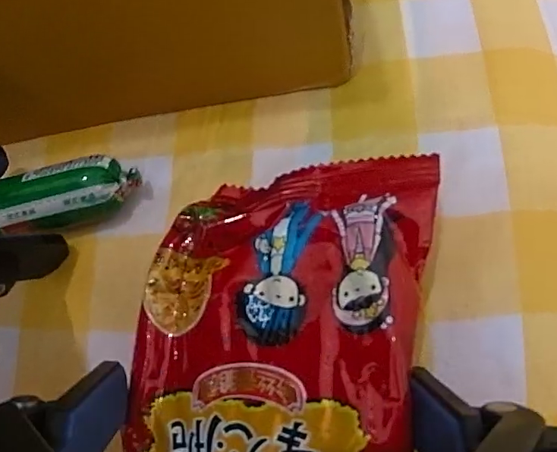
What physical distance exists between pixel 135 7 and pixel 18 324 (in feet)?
0.374

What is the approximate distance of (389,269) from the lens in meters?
0.124

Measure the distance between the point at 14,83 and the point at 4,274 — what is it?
0.066 meters

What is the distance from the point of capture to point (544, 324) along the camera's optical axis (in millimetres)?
153

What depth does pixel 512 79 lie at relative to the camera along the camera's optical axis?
18.3 centimetres

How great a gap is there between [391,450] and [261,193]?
0.069m

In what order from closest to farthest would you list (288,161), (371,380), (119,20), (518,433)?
(518,433) → (371,380) → (119,20) → (288,161)

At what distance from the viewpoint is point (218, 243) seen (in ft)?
0.451

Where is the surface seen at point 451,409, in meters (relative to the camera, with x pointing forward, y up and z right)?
(0.102, -0.035, 0.033)

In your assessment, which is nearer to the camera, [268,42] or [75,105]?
[268,42]

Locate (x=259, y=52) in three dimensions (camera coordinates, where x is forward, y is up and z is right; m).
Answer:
(0.174, 0.055, -0.006)

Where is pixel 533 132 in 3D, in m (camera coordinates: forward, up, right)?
(0.175, 0.032, 0.085)

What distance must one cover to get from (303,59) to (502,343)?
10.7cm

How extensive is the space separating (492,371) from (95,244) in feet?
0.440

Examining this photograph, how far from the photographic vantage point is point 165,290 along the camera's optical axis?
0.137 meters

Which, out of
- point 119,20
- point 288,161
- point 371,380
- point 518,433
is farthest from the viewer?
point 288,161

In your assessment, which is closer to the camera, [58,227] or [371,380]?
[371,380]

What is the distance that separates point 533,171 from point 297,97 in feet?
0.275

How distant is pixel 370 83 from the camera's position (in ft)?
0.630

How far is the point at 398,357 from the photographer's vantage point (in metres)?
0.116

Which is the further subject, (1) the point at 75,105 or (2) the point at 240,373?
(1) the point at 75,105

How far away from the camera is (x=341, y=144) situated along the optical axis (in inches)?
7.31

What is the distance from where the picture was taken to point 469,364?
0.153 meters
